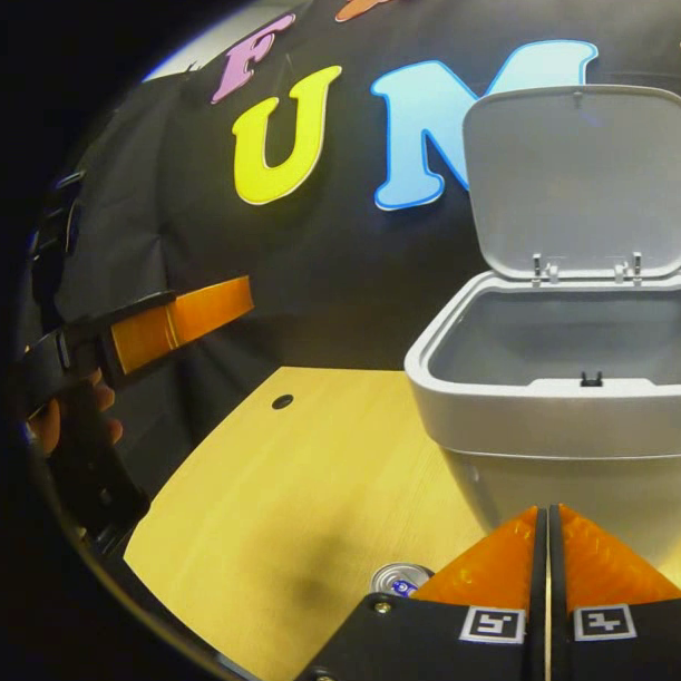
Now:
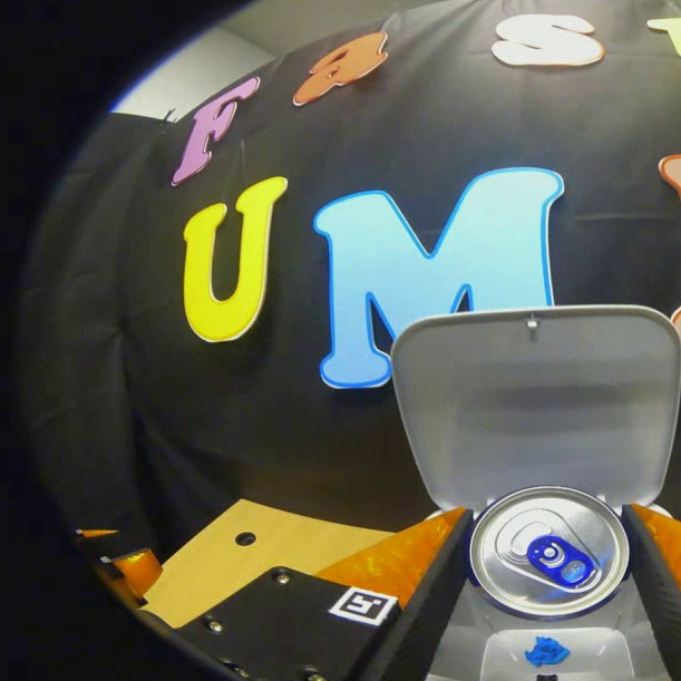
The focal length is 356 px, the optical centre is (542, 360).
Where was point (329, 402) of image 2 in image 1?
[380, 230]
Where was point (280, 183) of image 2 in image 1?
[334, 70]
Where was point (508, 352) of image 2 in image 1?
[558, 118]
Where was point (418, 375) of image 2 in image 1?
[484, 138]
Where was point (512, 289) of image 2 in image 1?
hidden
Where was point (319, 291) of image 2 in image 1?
[376, 140]
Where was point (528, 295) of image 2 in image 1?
hidden
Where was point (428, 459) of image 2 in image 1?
[484, 217]
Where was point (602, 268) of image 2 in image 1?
hidden
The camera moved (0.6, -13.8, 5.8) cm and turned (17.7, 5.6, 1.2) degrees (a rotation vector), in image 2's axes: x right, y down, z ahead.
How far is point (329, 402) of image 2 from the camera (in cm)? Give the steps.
In image 1: (380, 230)
Lens distortion: too large to triangulate
Depth by eye ≈ 47.2 cm
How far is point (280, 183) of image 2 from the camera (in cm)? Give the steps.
In image 1: (334, 70)
Lens distortion: too large to triangulate
Depth by eye ≈ 39.8 cm
